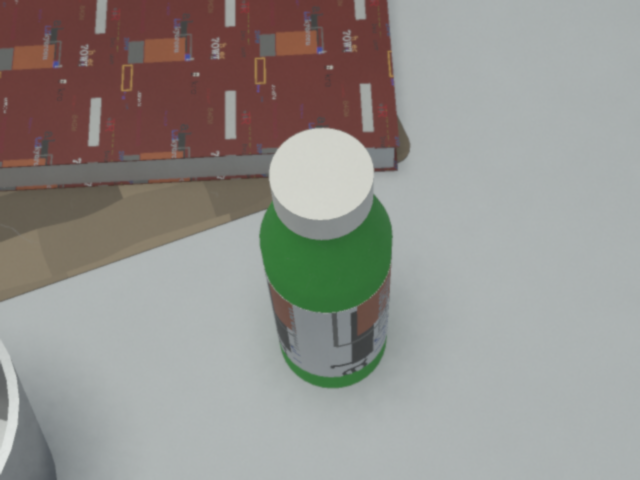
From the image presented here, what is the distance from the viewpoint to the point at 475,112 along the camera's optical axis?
18.61 inches

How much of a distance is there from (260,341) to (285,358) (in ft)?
0.050

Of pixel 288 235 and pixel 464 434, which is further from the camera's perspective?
pixel 464 434

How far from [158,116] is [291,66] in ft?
0.199

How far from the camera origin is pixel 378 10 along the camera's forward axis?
47.1 cm

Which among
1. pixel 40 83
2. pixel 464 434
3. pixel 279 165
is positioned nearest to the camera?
pixel 279 165

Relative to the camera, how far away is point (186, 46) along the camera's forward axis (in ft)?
1.531

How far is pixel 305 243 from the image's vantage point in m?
0.319

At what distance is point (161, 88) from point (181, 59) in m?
0.017

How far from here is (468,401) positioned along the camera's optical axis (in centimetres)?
41.7

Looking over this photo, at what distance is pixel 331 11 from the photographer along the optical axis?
0.472 meters

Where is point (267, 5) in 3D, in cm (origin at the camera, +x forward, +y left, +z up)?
(47.5, 2.3, 10.4)

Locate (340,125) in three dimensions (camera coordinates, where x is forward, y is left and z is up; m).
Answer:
(0.447, -0.009, 0.048)

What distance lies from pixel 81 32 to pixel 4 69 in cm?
3.7

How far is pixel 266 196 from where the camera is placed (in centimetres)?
45.7

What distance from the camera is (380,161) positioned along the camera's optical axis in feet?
1.493

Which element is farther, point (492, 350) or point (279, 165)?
point (492, 350)

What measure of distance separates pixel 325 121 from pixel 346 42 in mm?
41

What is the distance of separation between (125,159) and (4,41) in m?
0.084

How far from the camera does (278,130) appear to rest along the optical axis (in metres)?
0.447

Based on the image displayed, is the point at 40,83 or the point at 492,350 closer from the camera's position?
the point at 492,350

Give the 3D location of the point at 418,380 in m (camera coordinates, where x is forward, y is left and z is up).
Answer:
(0.421, -0.039, -0.055)

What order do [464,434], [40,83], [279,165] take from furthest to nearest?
[40,83] → [464,434] → [279,165]
